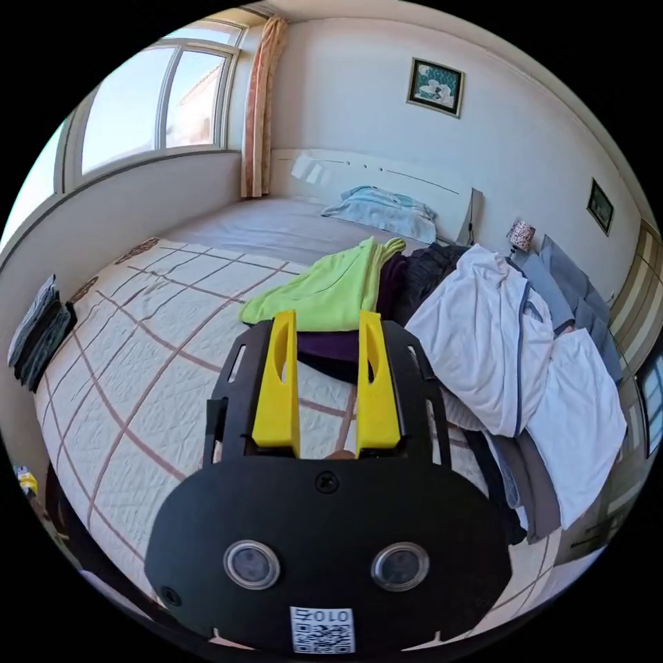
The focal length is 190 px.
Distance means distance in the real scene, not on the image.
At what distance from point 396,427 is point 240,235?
101.4 centimetres

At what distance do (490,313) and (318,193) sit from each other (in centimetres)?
182.5

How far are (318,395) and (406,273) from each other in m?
0.267

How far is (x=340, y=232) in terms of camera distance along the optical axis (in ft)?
3.119

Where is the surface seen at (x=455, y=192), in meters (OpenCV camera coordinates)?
(1.045, -1.249, 1.149)

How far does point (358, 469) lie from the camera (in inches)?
1.86

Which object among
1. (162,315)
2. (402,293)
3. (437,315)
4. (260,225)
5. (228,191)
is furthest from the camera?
(228,191)

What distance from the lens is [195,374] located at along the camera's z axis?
0.988 ft

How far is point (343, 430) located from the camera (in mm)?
281

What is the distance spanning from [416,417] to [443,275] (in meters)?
0.340

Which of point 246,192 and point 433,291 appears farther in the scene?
point 246,192

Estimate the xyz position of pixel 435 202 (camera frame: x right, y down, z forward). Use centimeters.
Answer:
(87.5, -116.7, 125.4)

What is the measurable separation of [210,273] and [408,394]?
0.669m

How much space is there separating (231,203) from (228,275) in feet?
4.443

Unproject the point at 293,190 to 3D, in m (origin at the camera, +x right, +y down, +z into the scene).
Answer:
(-0.367, -1.405, 1.489)

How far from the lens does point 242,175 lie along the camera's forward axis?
119.9 centimetres

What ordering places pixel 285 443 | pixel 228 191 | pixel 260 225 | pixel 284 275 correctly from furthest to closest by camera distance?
pixel 228 191, pixel 260 225, pixel 284 275, pixel 285 443

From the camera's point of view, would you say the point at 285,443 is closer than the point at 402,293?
Yes

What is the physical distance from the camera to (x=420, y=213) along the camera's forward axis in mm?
1172

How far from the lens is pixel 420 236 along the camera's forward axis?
1157 mm

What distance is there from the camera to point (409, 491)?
42mm

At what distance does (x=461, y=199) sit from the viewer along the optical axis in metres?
1.163

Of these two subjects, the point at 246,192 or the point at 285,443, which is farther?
the point at 246,192
